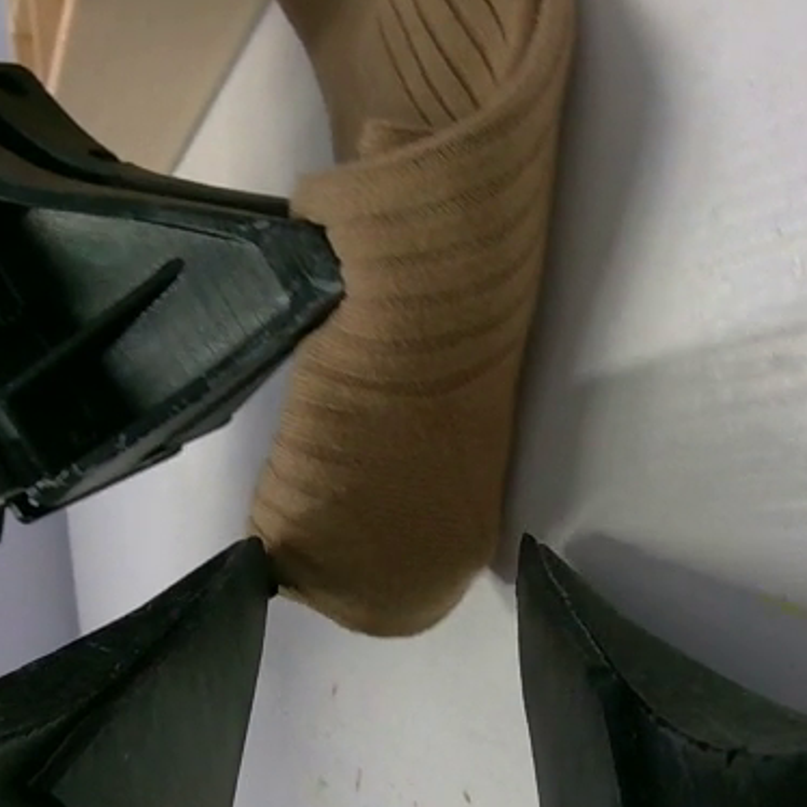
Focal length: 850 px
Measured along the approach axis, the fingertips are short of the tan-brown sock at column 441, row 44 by 73 mm.
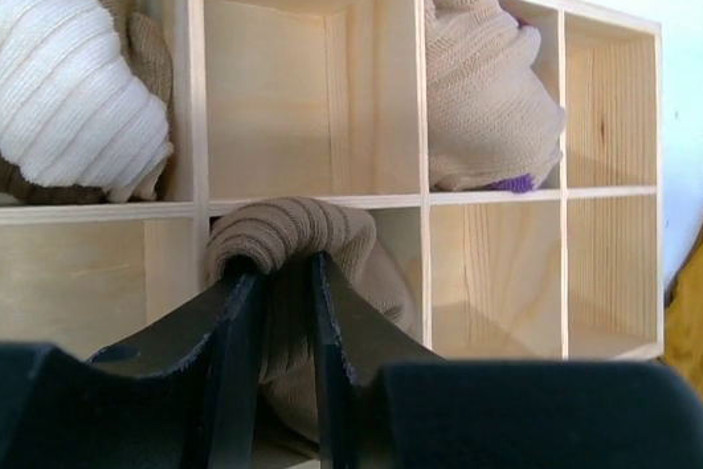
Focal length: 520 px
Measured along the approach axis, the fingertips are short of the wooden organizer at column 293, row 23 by 98 mm.
